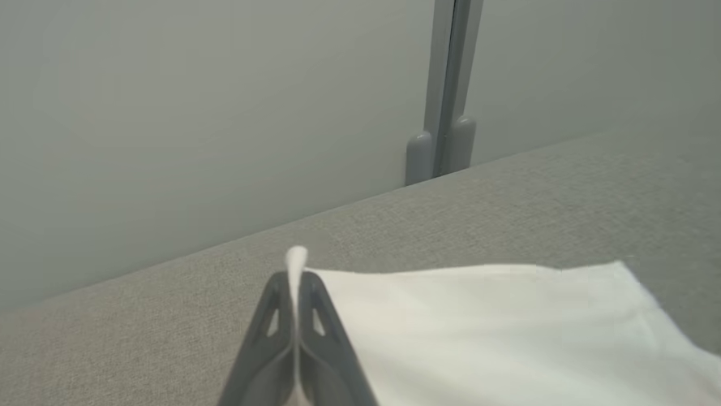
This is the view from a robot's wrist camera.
(1) Give the depth of the point at (522, 79) relative to the camera. In millimeters, please. Just the number.
Solution: 642
(2) Give the depth of the upright grey post at (448, 66) relative to the camera. In millimeters, please. Just the number.
Solution: 574
(3) Give the depth of the point at (671, 202) relative to the camera. In millimeters, please. Just the number.
Solution: 291
(4) Give the depth of the point at (651, 216) relative to the camera. In millimeters, please. Just the number.
Solution: 280
(5) Give the depth of the point at (615, 193) relative to the camera. In millimeters, please. Just the number.
Solution: 303
(6) Give the depth of the point at (525, 140) relative to the camera. In millimeters, please. Just the number.
Solution: 718
(7) How far is the point at (714, 151) from where the picture was taken (millimeters)? Just the number.
Solution: 345
(8) How far away from the viewer does the point at (116, 293) sit (millimeters)? Just the number.
Solution: 251
